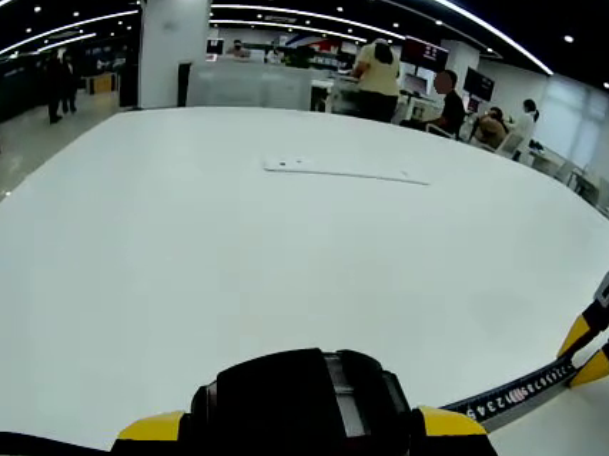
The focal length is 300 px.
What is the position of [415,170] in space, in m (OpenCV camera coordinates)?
(0.225, -0.123, 0.585)

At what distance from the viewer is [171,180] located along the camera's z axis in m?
0.39

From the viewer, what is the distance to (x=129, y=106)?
4.71 meters

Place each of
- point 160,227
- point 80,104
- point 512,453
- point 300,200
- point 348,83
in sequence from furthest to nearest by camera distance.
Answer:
point 80,104 > point 348,83 > point 300,200 > point 160,227 > point 512,453

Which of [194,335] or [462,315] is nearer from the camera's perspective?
[194,335]

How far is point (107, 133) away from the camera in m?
0.59

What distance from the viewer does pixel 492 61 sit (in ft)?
18.25

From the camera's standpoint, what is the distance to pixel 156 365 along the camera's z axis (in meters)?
0.16

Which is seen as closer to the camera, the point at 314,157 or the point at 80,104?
the point at 314,157

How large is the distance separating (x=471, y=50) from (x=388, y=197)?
778.8 cm

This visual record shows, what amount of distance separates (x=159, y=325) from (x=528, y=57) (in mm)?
7476

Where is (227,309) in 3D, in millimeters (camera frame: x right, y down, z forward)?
(-56, 58, 208)

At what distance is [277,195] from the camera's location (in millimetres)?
379

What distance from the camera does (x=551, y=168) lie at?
392.9 centimetres

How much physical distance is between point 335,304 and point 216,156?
1.165 ft

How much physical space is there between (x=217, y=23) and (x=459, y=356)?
7.46 m

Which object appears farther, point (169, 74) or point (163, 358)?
point (169, 74)

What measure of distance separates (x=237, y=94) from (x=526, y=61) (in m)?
7.04

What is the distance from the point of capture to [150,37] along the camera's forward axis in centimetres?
430.0

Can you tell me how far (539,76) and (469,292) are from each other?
23.842 feet

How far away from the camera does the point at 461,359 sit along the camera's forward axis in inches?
7.55

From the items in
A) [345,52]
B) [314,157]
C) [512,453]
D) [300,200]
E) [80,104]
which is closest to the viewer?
[512,453]

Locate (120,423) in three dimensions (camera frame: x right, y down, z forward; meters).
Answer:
(-0.105, 0.104, 0.119)
